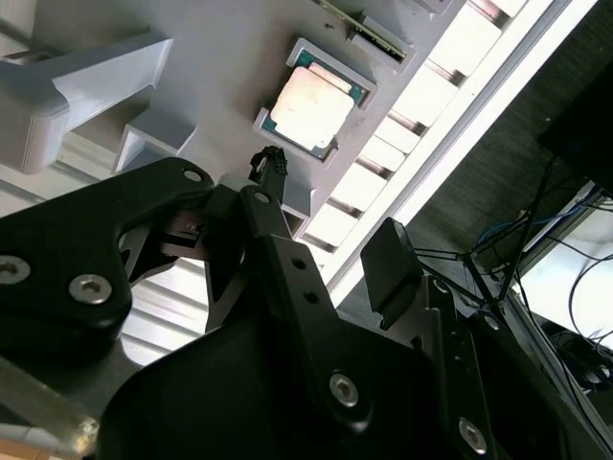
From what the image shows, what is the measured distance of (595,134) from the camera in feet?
3.16

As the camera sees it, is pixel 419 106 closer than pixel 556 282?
Yes

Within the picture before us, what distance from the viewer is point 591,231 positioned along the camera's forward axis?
3.729 ft

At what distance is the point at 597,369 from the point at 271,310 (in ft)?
6.61

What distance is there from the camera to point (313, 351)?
7.0 centimetres

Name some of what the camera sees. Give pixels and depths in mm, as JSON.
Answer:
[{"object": "cpu", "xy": [312, 101], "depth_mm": 236}]

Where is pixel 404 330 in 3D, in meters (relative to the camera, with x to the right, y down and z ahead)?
(0.030, 0.031, 0.114)

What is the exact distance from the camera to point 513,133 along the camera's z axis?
3.667 feet

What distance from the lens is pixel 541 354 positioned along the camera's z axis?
1.06 m

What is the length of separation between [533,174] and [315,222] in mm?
1143

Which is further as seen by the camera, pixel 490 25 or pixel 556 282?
pixel 556 282

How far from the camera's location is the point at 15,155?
0.13 metres

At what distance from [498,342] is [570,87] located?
48.48 inches

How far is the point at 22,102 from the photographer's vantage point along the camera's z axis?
0.12m

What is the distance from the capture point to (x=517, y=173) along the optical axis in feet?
3.90

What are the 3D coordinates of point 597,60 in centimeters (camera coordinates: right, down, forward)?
(77.9, -44.3, 100.1)

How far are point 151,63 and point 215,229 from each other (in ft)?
0.54
